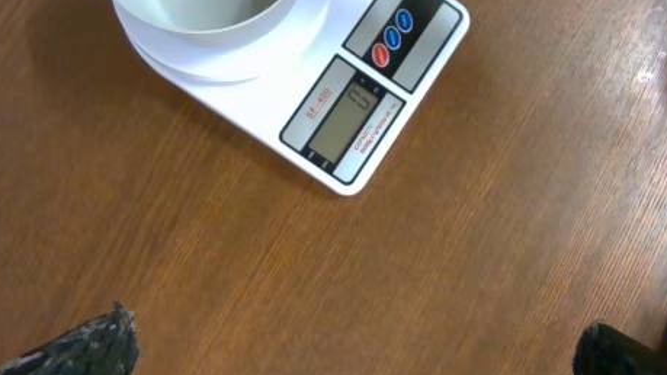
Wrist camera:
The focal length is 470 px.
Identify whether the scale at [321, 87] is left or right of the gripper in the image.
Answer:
Left.
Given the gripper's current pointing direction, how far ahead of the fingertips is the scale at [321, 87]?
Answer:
9.0 in.
